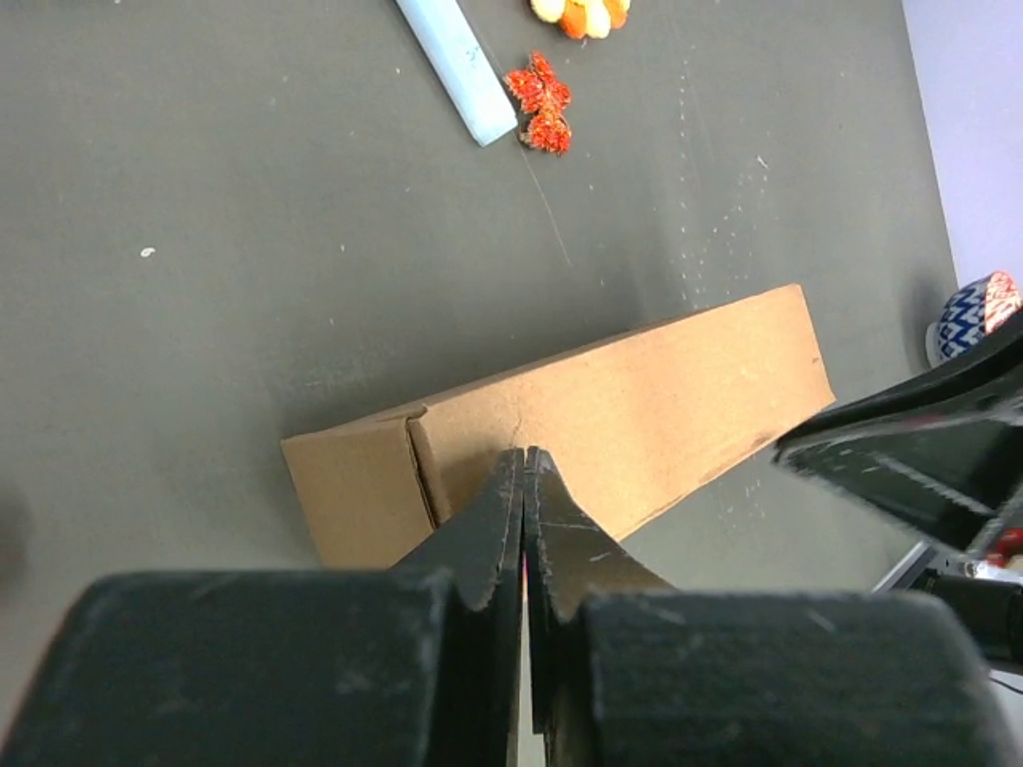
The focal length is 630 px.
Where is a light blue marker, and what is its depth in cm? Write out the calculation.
Pixel: (438, 23)
Edges: (439, 74), (481, 51)
Apparent size = sqrt((481 - 439)^2 + (74 - 51)^2) = 48 px
True size: about 2.0 cm
Distance from the camera = focal length * true size / apparent size = 630 * 2.0 / 48 = 26.2 cm
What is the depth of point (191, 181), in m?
0.20
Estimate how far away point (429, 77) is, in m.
0.26
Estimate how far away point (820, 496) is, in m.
0.42
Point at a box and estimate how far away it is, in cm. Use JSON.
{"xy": [644, 414], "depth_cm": 18.0}
